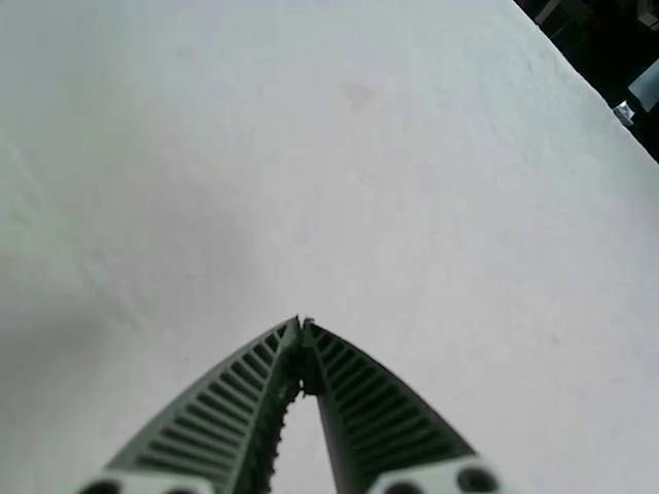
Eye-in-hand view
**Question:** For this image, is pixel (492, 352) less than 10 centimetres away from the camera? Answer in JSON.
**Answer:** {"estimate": false}

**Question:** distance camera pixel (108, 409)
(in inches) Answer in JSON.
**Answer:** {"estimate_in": 6}

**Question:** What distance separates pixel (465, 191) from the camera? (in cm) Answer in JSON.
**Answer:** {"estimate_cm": 24}

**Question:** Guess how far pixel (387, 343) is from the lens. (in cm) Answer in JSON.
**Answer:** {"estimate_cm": 19}

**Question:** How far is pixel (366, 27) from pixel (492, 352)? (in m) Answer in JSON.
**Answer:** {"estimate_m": 0.18}

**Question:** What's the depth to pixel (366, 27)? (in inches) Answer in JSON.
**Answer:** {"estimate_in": 10}

